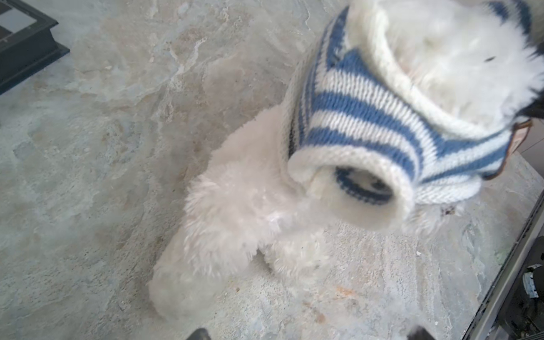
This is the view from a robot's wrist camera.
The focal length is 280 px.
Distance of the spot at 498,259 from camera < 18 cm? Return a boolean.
false

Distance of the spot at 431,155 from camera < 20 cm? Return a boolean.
true

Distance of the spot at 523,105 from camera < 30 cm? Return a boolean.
true

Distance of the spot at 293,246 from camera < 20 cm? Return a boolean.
false

